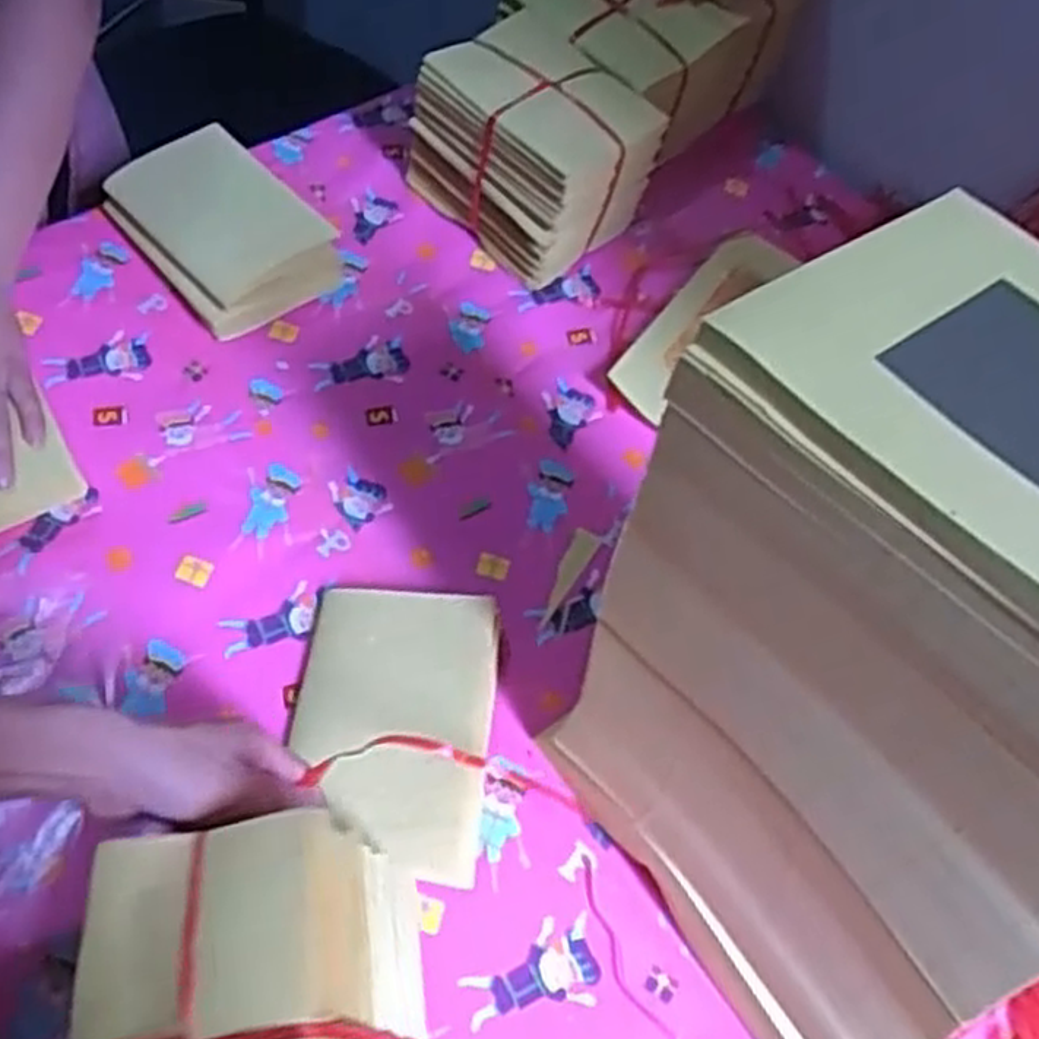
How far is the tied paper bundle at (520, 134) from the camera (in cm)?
87.5
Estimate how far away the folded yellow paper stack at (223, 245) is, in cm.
83.8
